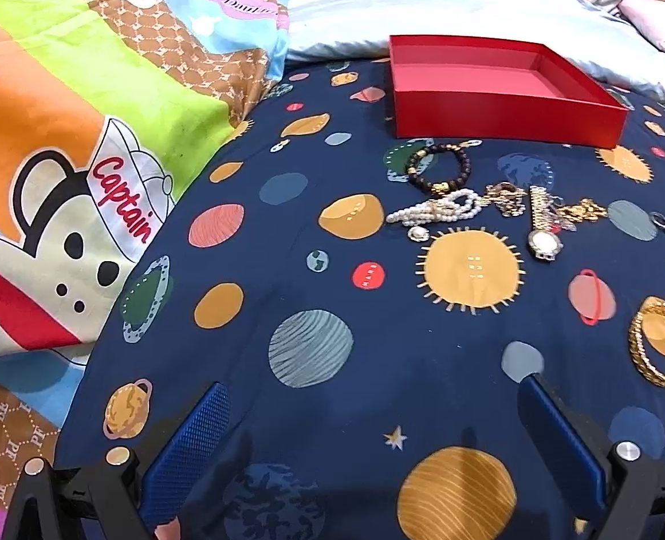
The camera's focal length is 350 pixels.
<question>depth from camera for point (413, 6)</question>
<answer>The camera is 619 millimeters from point (413, 6).</answer>
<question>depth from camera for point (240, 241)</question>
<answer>The camera is 252 millimeters from point (240, 241).</answer>
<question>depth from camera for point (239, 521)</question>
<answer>The camera is 134 millimeters from point (239, 521).</answer>
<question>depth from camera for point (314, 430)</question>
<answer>The camera is 160 millimeters from point (314, 430).</answer>
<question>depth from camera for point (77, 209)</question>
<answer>The camera is 228 millimeters from point (77, 209).</answer>
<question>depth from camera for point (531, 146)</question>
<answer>The camera is 279 millimeters from point (531, 146).</answer>
